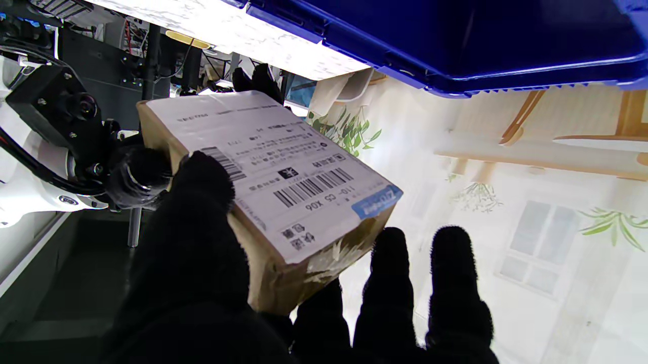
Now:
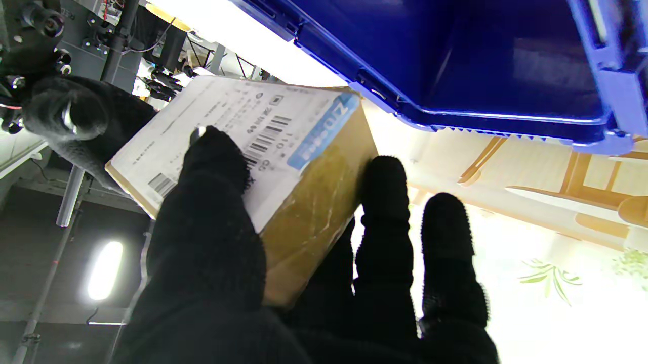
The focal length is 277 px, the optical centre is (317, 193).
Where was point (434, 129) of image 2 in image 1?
[468, 95]
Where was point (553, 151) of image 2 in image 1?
[601, 92]
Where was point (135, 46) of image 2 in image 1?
[163, 73]
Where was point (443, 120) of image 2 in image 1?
[476, 84]
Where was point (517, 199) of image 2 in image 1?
[568, 149]
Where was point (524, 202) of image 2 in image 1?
[576, 151]
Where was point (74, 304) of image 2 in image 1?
hidden
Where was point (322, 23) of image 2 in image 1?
[346, 18]
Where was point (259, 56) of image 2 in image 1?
[278, 57]
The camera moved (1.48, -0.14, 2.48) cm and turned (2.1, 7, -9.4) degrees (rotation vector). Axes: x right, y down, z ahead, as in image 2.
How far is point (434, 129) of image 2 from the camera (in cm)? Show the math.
Match in image 1: (468, 95)
Lens distortion: small
Without the rotation = (468, 95) rotated by (-2.1, -7, 9.4) degrees = (437, 133)
Disparity in y = 133 - 129 = 4 px, too small to triangulate
Depth by eye: about 30.8 cm
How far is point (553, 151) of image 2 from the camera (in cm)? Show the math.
Match in image 1: (601, 92)
Lens distortion: small
Without the rotation = (601, 92) rotated by (-2.1, -7, 9.4) degrees = (547, 153)
Disparity in x = 547 - 553 = -6 px, too small to triangulate
Depth by eye: about 51.5 cm
